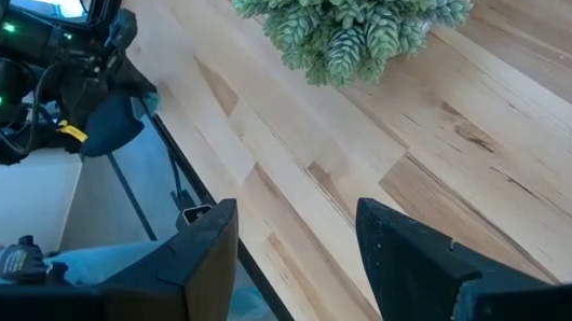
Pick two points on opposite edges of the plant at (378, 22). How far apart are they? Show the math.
True size ≈ 12.1 cm
Opposite edges: (266, 22), (464, 22)
Apparent size = 464 - 266 = 198 px
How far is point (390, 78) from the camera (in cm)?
29.8
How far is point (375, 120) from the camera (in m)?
0.31
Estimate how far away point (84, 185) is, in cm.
311.3
